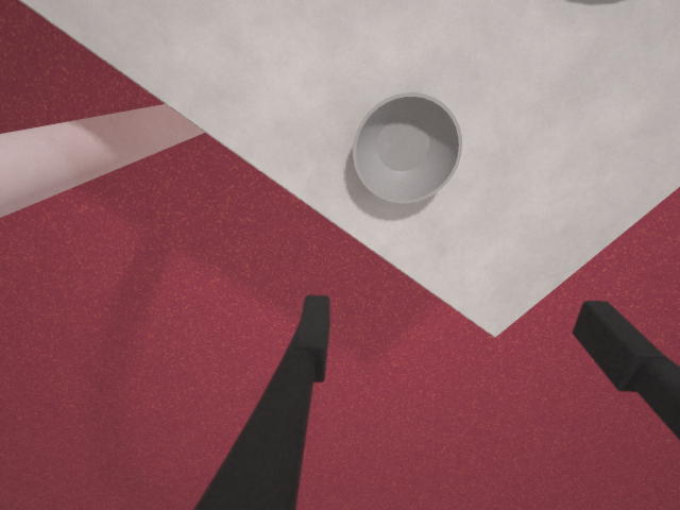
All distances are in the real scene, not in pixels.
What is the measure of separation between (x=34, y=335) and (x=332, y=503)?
1702 millimetres

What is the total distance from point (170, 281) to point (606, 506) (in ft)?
8.126

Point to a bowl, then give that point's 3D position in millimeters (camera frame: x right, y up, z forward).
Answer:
[407,148], at (64, 101, 348)

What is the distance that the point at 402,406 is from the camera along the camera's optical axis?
1.695 meters

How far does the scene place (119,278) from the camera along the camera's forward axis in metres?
1.444

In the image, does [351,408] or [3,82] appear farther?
[351,408]

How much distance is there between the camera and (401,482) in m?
1.948

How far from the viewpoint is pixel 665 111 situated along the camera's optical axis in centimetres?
32.9

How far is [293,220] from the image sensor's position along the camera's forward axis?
1305mm

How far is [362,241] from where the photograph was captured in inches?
15.66

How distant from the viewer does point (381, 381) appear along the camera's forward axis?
5.356ft

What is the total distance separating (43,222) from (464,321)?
1630mm

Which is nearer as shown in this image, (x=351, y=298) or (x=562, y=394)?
(x=351, y=298)

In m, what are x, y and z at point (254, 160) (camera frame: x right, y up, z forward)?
(-0.084, 0.092, 0.363)

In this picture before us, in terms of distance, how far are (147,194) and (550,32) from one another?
129.2cm

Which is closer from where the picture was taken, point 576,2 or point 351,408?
point 576,2

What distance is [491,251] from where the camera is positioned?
1.302 ft

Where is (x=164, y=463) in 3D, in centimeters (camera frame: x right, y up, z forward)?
(-93.0, -110.4, 195.4)
